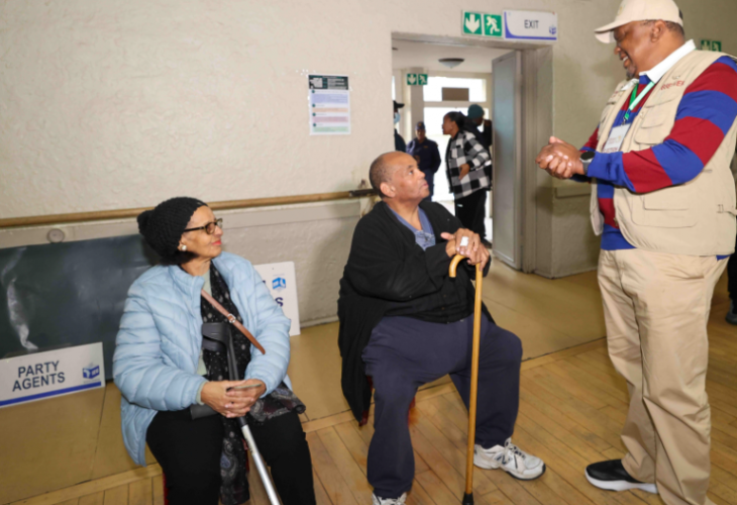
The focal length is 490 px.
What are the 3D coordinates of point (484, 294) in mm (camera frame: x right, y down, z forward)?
(938, 340, 3949)

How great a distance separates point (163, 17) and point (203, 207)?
1721 millimetres

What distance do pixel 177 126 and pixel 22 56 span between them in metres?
0.79

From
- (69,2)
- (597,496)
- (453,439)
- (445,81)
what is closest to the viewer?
(597,496)

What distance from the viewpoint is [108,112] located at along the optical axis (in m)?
2.70

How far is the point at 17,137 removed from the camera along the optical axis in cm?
255

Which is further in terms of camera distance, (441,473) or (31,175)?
(31,175)

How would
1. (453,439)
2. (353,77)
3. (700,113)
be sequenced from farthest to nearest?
(353,77)
(453,439)
(700,113)

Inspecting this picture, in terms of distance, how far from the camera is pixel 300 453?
4.76 ft

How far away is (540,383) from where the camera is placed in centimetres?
250

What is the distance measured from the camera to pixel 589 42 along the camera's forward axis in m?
4.11

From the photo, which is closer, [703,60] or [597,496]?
[703,60]

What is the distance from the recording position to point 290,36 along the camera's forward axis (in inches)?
119

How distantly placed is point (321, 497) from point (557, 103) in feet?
11.7

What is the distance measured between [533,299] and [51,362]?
3208 mm

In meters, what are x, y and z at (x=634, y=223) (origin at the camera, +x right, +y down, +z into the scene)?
(0.82, -0.09, 1.49)

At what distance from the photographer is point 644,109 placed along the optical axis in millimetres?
1501

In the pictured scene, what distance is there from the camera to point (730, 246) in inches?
58.7

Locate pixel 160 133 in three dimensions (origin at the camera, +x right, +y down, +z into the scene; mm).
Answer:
(-1214, -691, 2834)

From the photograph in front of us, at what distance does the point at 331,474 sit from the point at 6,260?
2071 mm

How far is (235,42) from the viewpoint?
291 cm

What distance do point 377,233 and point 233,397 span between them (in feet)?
2.52

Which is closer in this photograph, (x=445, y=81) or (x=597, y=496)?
(x=597, y=496)
